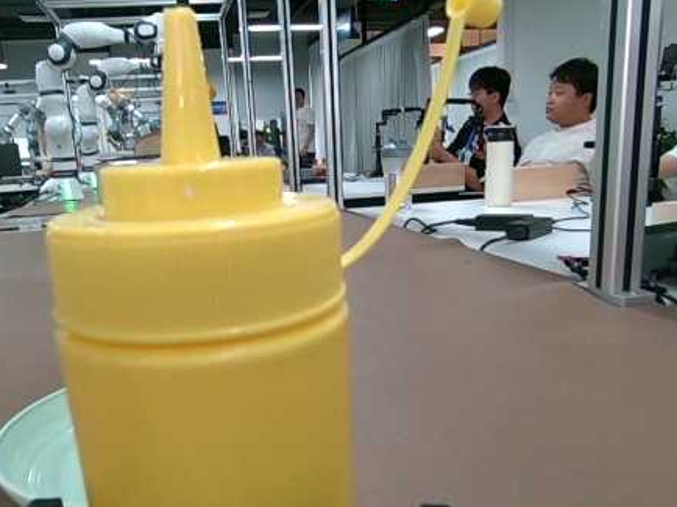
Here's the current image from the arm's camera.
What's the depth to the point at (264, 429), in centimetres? 10.7 cm
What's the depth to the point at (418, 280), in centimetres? 80.0 cm
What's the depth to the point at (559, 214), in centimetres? 146.8 cm
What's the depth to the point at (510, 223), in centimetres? 114.9 cm
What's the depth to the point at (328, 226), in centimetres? 11.3 cm
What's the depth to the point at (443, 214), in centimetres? 152.8 cm
